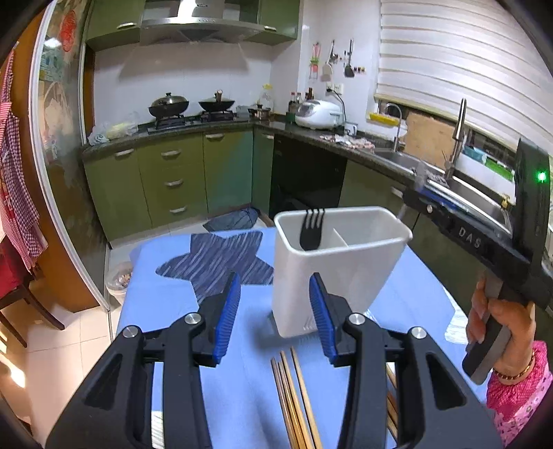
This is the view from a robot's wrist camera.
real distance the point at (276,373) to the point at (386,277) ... 18 centimetres
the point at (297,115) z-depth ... 134 centimetres
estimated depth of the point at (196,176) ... 147 centimetres
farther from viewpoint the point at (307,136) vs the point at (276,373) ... the point at (307,136)
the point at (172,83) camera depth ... 138 centimetres
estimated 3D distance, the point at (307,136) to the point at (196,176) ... 86 centimetres
